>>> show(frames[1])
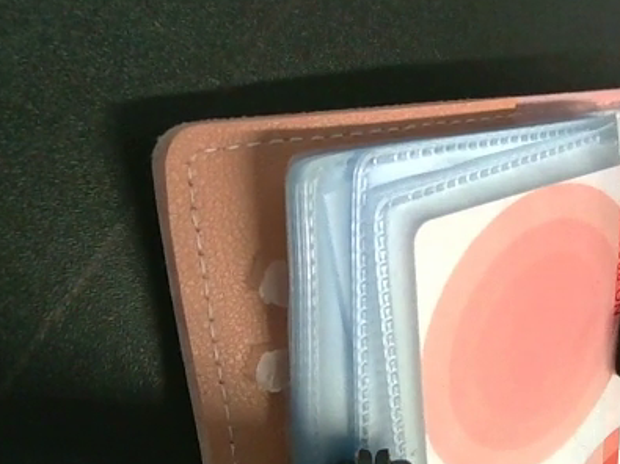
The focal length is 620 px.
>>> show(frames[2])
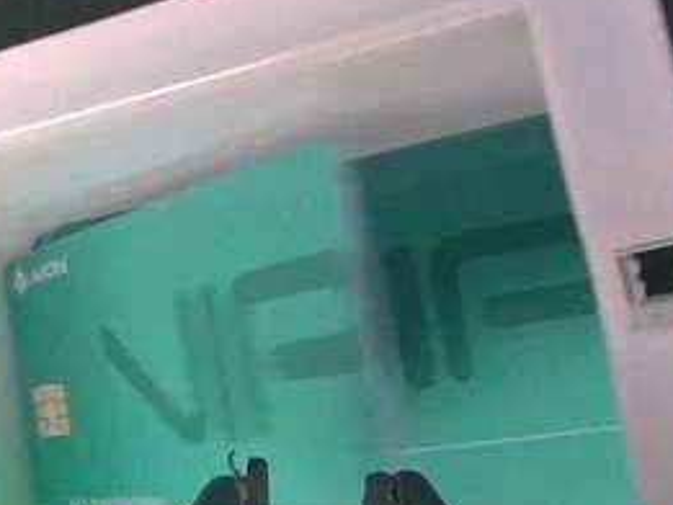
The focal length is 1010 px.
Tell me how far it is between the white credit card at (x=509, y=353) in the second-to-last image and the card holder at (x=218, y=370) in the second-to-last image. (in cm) 4.8 cm.
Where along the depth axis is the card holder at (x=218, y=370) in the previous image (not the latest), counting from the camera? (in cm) 8.1 cm.
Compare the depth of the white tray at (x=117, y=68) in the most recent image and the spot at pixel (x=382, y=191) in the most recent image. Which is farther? The spot at pixel (x=382, y=191) in the most recent image.
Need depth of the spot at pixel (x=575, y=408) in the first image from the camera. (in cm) 11.1 cm.
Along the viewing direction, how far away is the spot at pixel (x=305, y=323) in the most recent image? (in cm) 12.9 cm.
